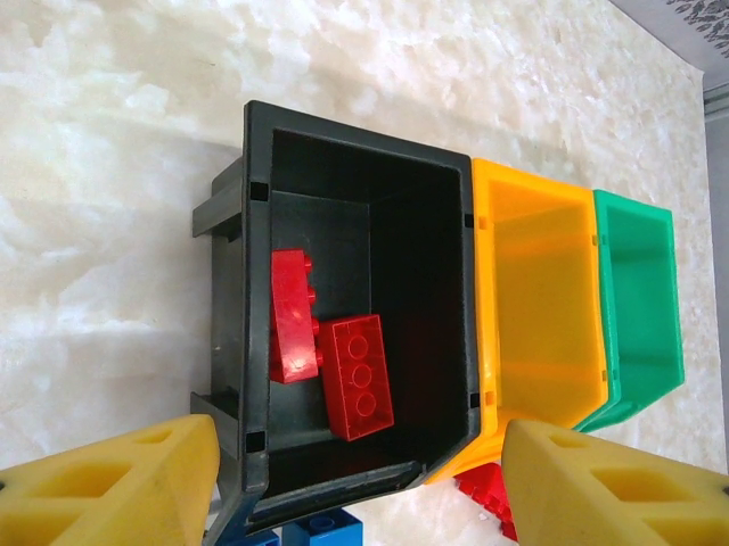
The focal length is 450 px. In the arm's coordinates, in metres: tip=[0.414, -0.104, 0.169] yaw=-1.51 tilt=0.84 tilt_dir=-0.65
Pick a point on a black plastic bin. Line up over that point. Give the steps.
Black plastic bin: at (376, 205)
Going straight down, the gripper lands at: (229, 399)
Offset right in the picture ≈ 0.109 m
Offset up in the picture ≈ 0.105 m
Picture right, in the arm's axes = (cos(yaw), sin(yaw)) = (cos(-1.51), sin(-1.51)) = (0.061, -0.998)
Picture up, in the arm's axes = (-sin(yaw), cos(yaw)) = (0.998, 0.061)
Move = offset right × picture right + offset up × picture up = 0.109 × (0.061, -0.998) + 0.105 × (0.998, 0.061) = (0.111, -0.102) m
Goal = tip + move = (0.414, -0.104) + (0.111, -0.102) = (0.525, -0.206) m
Length of the move = √(0.111² + (-0.102)²) = 0.151 m
Lined up before moving (within 0.02 m)? 0.151 ≥ 0.02, so no
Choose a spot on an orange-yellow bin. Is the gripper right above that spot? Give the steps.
Orange-yellow bin: at (542, 372)
Going straight down, the gripper lands at: (229, 399)
Offset right in the picture ≈ 0.237 m
Offset up in the picture ≈ 0.000 m
Picture right, in the arm's axes = (cos(yaw), sin(yaw)) = (cos(-1.51), sin(-1.51)) = (0.061, -0.998)
Picture up, in the arm's axes = (-sin(yaw), cos(yaw)) = (0.998, 0.061)
Move = offset right × picture right + offset up × picture up = 0.237 × (0.061, -0.998) + 0.000 × (0.998, 0.061) = (0.014, -0.237) m
Goal = tip + move = (0.414, -0.104) + (0.014, -0.237) = (0.428, -0.341) m
Length of the move = √(0.014² + (-0.237)²) = 0.237 m
Lined up (within 0.02 m)? 0.237 ≥ 0.02, so no
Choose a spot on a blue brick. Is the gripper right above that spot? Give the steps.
Blue brick: at (335, 528)
Going straight down, the gripper lands at: (229, 399)
Offset right in the picture ≈ 0.074 m
Offset up in the picture ≈ -0.073 m
Picture right, in the arm's axes = (cos(yaw), sin(yaw)) = (cos(-1.51), sin(-1.51)) = (0.061, -0.998)
Picture up, in the arm's axes = (-sin(yaw), cos(yaw)) = (0.998, 0.061)
Move = offset right × picture right + offset up × picture up = 0.074 × (0.061, -0.998) + (-0.073) × (0.998, 0.061) = (-0.068, -0.078) m
Goal = tip + move = (0.414, -0.104) + (-0.068, -0.078) = (0.346, -0.182) m
Length of the move = √((-0.068)² + (-0.078)²) = 0.103 m
Lined up (within 0.02 m)? 0.103 ≥ 0.02, so no
